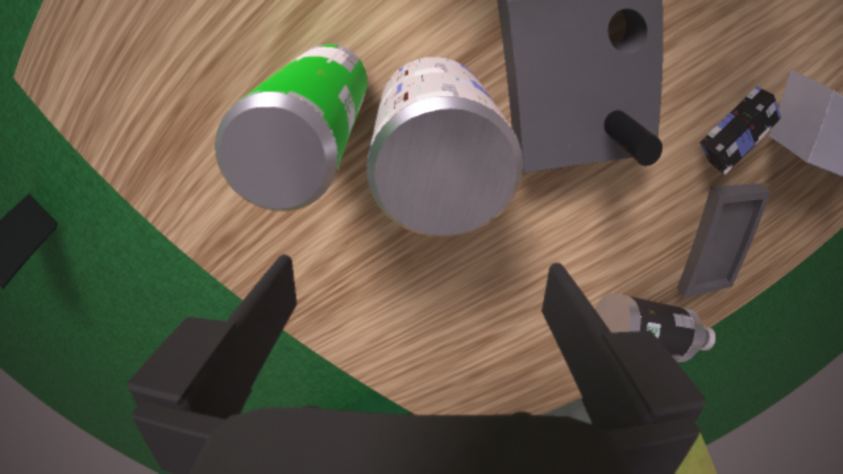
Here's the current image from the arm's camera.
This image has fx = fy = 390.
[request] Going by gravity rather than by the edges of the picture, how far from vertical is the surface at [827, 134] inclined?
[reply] 90°
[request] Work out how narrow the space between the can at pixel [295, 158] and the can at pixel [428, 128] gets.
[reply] 0.011 m
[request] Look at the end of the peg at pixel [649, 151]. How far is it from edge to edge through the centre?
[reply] 0.021 m
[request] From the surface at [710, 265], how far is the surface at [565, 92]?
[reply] 0.292 m
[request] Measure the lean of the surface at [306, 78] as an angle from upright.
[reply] 0°
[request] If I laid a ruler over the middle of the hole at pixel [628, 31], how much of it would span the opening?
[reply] 0.031 m
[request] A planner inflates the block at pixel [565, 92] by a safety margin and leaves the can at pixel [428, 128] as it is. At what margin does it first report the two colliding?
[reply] 0.018 m
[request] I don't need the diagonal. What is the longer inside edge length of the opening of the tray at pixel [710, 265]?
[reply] 0.117 m
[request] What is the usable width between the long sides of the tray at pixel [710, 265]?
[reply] 0.063 m
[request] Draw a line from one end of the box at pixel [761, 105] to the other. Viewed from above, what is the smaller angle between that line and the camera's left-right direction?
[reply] 49°
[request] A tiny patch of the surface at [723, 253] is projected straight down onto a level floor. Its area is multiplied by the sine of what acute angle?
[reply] 90°
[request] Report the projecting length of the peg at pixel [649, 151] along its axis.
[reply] 0.047 m
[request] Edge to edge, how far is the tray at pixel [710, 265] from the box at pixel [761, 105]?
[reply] 0.030 m
